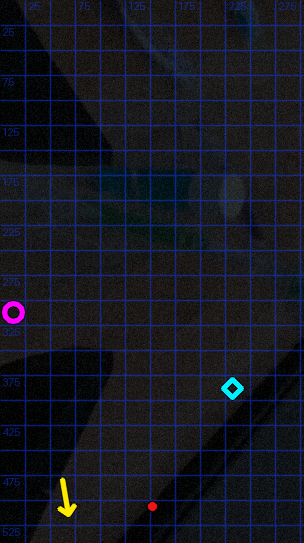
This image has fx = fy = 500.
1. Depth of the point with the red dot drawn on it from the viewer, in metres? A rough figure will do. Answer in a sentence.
The depth is 0.39 m.
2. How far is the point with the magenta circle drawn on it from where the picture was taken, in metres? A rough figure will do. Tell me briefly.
0.28 m from the camera.
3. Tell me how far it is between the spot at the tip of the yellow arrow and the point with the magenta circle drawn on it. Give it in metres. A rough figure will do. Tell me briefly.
Roughly 0.14 m.
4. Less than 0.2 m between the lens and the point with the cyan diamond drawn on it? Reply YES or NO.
NO.
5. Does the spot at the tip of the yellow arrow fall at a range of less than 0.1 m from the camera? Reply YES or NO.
NO.
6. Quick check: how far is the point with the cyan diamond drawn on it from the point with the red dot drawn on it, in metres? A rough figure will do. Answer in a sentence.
It comes to 0.11 m.
